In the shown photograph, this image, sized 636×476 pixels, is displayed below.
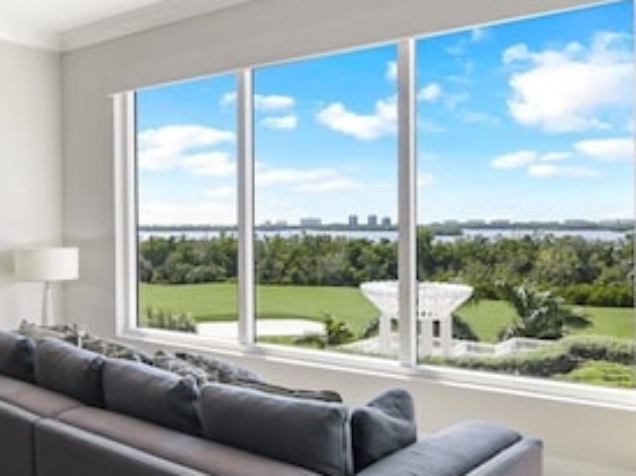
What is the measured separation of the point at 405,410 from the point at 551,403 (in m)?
1.61

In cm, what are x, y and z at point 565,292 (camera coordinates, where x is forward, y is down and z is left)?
(362, 26, -117)

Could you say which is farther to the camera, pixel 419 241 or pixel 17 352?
pixel 419 241

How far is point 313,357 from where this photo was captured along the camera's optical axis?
4.25m

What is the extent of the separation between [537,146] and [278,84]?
5.40 feet

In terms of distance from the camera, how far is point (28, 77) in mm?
5081

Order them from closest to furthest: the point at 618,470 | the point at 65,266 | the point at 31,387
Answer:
1. the point at 31,387
2. the point at 618,470
3. the point at 65,266

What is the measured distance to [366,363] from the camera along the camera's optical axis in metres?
4.06

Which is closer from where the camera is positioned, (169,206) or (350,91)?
(350,91)

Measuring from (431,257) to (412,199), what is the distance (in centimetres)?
33

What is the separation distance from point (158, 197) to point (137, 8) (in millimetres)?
1377

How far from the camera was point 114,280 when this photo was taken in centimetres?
510

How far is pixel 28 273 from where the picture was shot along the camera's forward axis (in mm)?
4648

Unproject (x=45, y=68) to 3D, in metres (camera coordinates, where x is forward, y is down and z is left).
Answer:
(5.22, -1.38, 2.21)

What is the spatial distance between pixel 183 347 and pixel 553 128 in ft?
9.10

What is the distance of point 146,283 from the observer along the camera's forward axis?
5142mm

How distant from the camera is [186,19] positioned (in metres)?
4.62

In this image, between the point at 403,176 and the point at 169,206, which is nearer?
the point at 403,176

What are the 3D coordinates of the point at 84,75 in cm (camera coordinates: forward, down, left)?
(520, -131, 187)

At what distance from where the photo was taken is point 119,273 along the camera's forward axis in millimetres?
5105

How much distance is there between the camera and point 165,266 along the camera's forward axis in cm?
504

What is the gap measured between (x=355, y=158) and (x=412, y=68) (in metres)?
0.61

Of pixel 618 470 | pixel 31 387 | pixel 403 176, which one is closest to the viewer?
pixel 31 387
